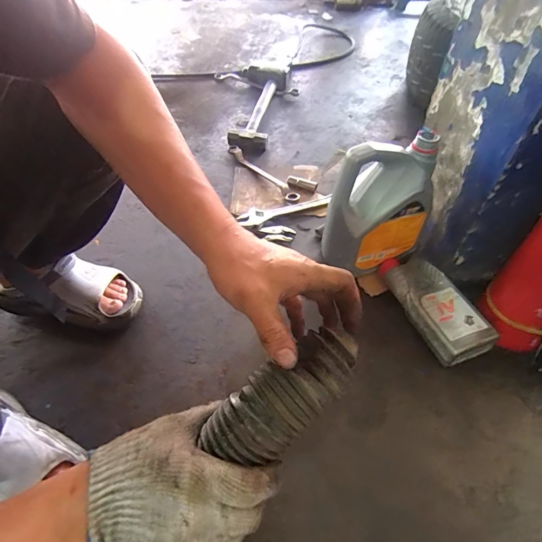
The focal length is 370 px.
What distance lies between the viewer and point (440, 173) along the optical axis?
0.735 m

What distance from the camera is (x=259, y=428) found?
30.8 cm

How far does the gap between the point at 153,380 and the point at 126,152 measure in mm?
436

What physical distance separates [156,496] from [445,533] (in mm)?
439

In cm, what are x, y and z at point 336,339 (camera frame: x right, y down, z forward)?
(5.8, 6.0, 32.5)

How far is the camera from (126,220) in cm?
90.6

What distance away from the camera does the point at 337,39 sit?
1717 millimetres

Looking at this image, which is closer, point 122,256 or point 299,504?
point 299,504

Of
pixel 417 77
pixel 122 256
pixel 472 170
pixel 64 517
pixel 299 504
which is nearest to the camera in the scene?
pixel 64 517

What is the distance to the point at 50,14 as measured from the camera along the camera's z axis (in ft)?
0.949

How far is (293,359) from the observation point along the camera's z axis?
0.985 ft

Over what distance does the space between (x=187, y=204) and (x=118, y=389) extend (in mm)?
453

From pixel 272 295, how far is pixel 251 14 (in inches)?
86.55

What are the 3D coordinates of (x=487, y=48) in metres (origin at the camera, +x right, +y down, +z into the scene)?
(0.337, -0.346, 0.574)

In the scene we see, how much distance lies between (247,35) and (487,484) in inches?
74.90

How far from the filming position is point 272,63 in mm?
1508

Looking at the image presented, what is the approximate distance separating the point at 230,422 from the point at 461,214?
0.585 metres

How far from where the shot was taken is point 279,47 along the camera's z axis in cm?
165.6

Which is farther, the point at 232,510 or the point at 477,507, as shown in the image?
the point at 477,507

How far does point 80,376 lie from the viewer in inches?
25.86

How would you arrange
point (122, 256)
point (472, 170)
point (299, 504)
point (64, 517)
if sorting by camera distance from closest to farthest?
point (64, 517) < point (299, 504) < point (472, 170) < point (122, 256)

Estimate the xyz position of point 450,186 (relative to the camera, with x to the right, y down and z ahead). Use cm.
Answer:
(34.1, -16.0, 70.0)

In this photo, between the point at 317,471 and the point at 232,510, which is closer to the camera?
the point at 232,510
